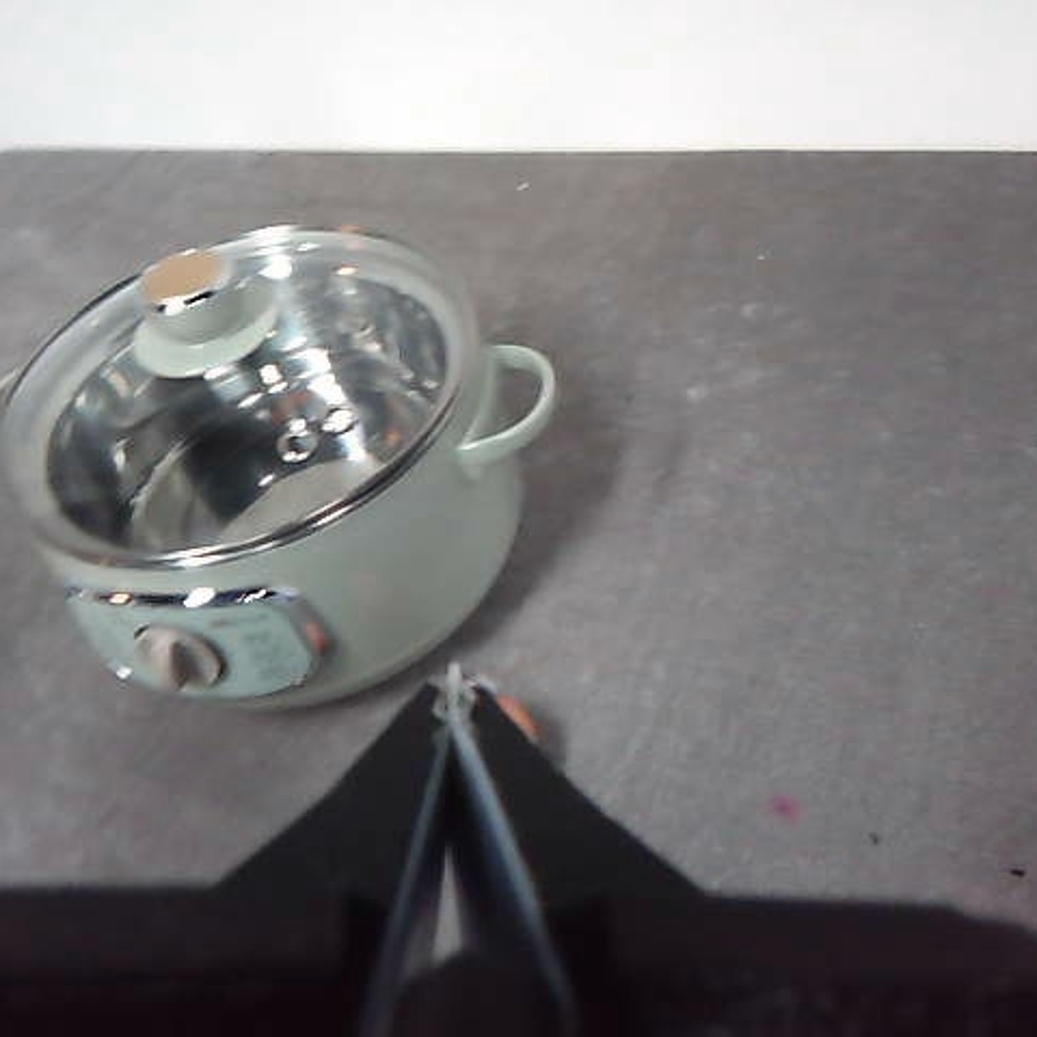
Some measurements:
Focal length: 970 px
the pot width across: 229 millimeters
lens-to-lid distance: 541 millimeters
